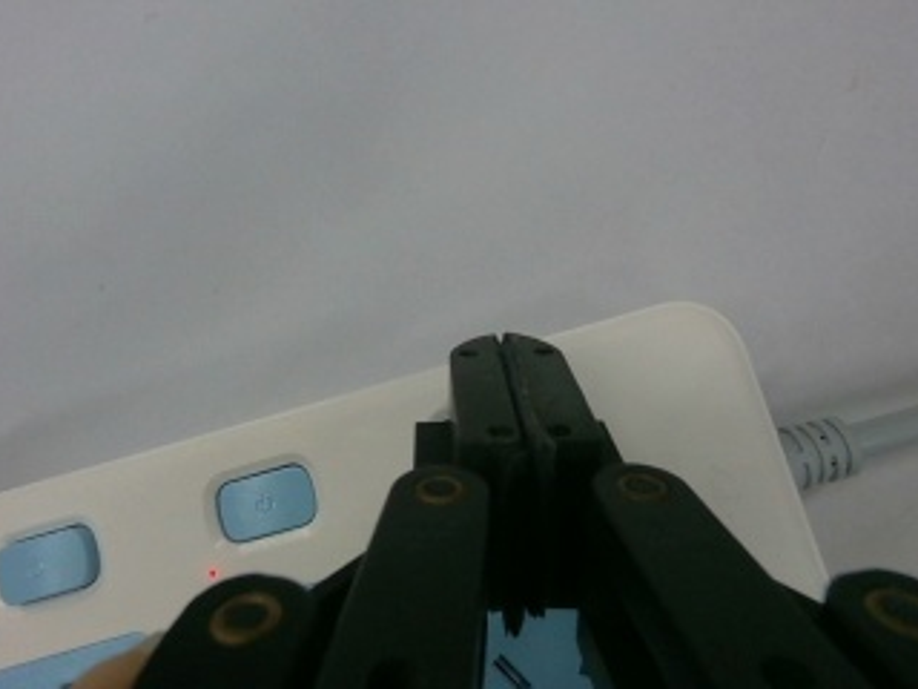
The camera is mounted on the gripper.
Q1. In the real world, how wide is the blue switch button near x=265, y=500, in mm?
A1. That'd be about 11 mm.

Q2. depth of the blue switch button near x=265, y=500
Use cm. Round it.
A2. Looks like 11 cm.

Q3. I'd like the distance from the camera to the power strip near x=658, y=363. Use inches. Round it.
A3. I'd estimate 5 in.

